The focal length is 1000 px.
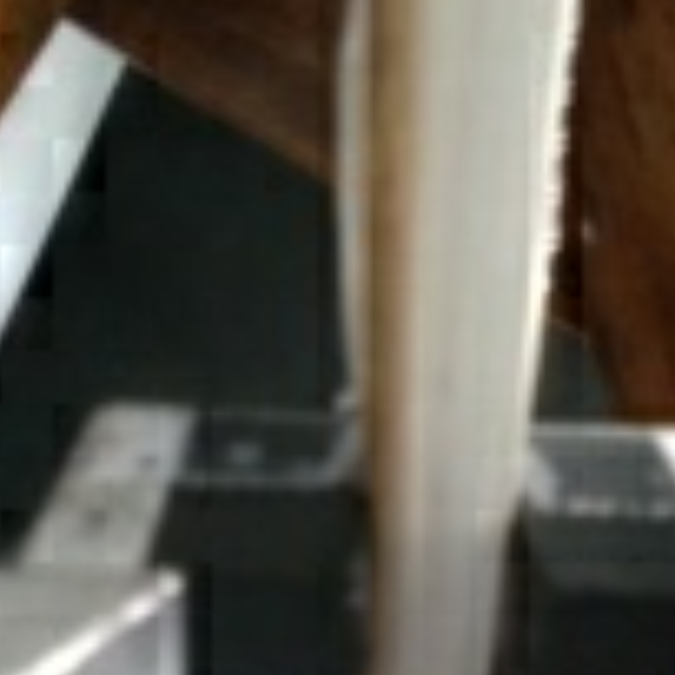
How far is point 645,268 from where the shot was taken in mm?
283

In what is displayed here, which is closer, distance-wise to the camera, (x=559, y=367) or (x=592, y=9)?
(x=592, y=9)

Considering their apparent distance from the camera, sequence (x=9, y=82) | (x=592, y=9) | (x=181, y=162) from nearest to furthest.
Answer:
(x=592, y=9), (x=9, y=82), (x=181, y=162)

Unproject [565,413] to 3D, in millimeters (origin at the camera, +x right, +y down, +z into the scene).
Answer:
(146, 49, 635)

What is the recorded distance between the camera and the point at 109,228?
0.569m

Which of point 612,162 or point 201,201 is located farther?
point 201,201

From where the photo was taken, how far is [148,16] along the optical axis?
0.363 meters

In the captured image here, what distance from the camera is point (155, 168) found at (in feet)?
1.999

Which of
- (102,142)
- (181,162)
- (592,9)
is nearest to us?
(592,9)

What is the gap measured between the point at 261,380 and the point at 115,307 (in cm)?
10.9

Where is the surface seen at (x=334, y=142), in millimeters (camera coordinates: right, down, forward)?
(-1, -71, 368)

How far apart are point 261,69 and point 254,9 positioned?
0.020m

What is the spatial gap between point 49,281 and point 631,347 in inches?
12.70

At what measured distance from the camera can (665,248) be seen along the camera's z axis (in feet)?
0.873

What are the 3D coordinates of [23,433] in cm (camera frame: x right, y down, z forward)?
(-16.5, 5.1, 53.8)

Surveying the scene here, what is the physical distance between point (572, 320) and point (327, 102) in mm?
118

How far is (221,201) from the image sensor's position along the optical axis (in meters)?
0.642

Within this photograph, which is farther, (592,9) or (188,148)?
(188,148)

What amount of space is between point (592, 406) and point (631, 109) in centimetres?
38.5

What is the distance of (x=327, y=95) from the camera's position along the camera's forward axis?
0.359m

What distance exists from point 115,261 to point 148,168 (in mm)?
59

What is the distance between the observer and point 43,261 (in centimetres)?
51.3

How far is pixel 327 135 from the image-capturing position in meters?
0.366
